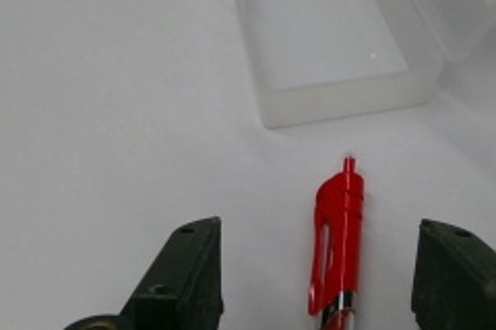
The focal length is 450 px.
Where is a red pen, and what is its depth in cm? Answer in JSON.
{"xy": [339, 192], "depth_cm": 15.6}
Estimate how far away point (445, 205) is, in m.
0.158
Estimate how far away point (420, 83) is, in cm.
17.4
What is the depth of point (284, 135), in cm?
17.7
